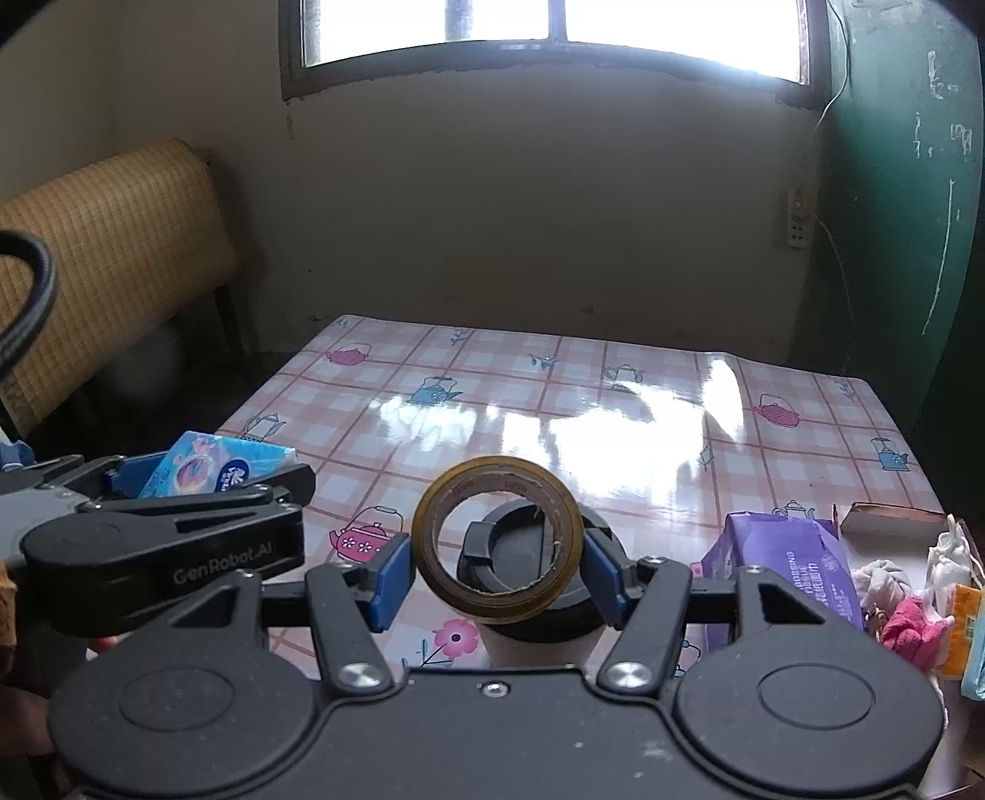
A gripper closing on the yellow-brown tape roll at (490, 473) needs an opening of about 5.0 centimetres.
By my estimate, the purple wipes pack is 24.7 centimetres from the camera.
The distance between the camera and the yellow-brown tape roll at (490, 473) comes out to 14.2 centimetres.
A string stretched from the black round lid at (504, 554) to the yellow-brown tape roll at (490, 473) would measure 8.7 centimetres.
